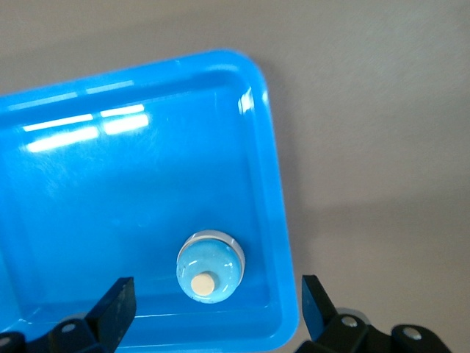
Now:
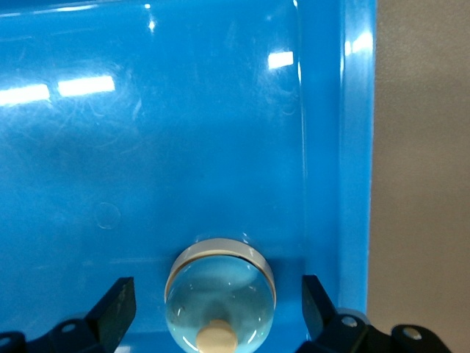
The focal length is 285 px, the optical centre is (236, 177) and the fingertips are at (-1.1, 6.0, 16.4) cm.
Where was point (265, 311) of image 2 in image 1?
[233, 272]
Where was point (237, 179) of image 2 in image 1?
[215, 192]
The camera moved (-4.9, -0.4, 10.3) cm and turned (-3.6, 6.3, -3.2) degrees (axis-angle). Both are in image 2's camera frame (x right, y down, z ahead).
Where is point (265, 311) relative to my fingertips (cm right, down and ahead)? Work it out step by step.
Match in image 1: (233, 272)
Lens distortion: small
With the camera's turn undone = (233, 272) rotated by (3.6, -6.3, 3.2) degrees = (197, 252)
Shift in x = 197 − 265 = -68 px
Pixels from centre = 197 − 236 = -39 px
Depth = (focal length × move right − pixels from centre × move ahead) / shift = (285 × (-4.9) − (-39) × 10.3) / (-68) = (-1396.5 − (-401.7)) / (-68) = -994.8 / (-68) = 14.6 cm
Right of the camera = (x − centre x) × depth / focal length = (265 − 236) × 14.6 / 285 = 1.5 cm
Down from the camera = (y − centre y) × depth / focal length = (311 − 177) × 14.6 / 285 = 6.9 cm
Offset = (right, down, depth) − fingertips = (1.5, 6.9, 14.6) − (-1.1, 6.0, 16.4) = (2.6, 0.9, -1.8) cm
Between the fingers? maybe
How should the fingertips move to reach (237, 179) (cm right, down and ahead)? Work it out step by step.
Match in image 1: (215, 192)
Lens distortion: small
With the camera's turn undone = (215, 192) rotated by (3.6, -6.3, 3.2) degrees = (183, 172)
Shift in x = 183 − 237 = -54 px
Pixels from centre = 183 − 236 = -53 px
Depth = (focal length × move right − pixels from centre × move ahead) / shift = (285 × (-4.9) − (-53) × 10.3) / (-54) = (-1396.5 − (-545.9)) / (-54) = -850.6 / (-54) = 15.8 cm
Right of the camera = (x − centre x) × depth / focal length = (237 − 236) × 15.8 / 285 = 0.1 cm
Down from the camera = (y − centre y) × depth / focal length = (179 − 177) × 15.8 / 285 = 0.1 cm
Offset = (right, down, depth) − fingertips = (0.1, 0.1, 15.8) − (-1.1, 6.0, 16.4) = (1.2, -5.9, -0.6) cm
Between the fingers? no
